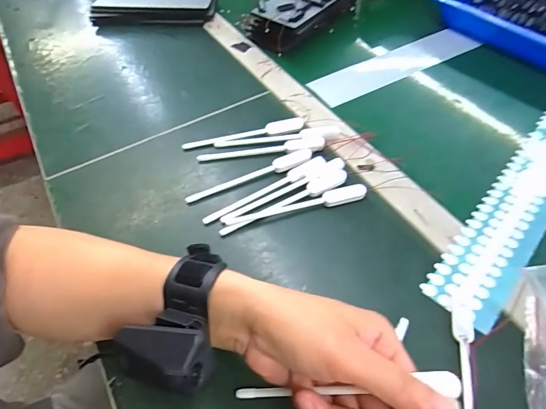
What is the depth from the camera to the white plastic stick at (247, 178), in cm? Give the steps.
Opposite edges: (186, 203), (311, 152)
Physical size across the view ~ 14.6 cm
Size in the image = sqrt((311 - 186)**2 + (203 - 152)**2) = 135 px
Focal length ~ 380 px
Distance from the camera = focal length * physical size / size in the image = 380 * 14.6 / 135 = 41.1 cm
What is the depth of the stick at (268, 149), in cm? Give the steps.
Opposite edges: (197, 157), (325, 142)
Physical size across the view ~ 14.7 cm
Size in the image = sqrt((325 - 197)**2 + (157 - 142)**2) = 129 px
Distance from the camera = focal length * physical size / size in the image = 380 * 14.7 / 129 = 43.3 cm
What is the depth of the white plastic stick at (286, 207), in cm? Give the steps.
Opposite edges: (227, 224), (366, 189)
Physical size across the view ~ 14.6 cm
Size in the image = sqrt((366 - 227)**2 + (224 - 189)**2) = 143 px
Distance from the camera = focal length * physical size / size in the image = 380 * 14.6 / 143 = 38.8 cm
